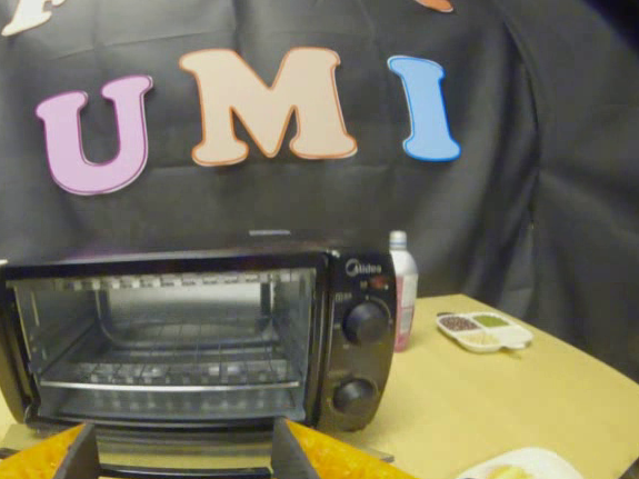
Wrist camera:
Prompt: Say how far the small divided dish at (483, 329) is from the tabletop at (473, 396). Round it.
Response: Best guess: 22cm.

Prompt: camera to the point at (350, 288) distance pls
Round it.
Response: The depth is 27cm.

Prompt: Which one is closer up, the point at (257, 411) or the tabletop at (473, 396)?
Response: Going with the point at (257, 411).

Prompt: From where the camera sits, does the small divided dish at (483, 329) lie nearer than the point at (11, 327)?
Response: nope

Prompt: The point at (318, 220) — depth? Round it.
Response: Somewhere near 78cm.

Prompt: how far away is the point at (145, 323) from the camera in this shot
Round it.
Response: That's 44cm.

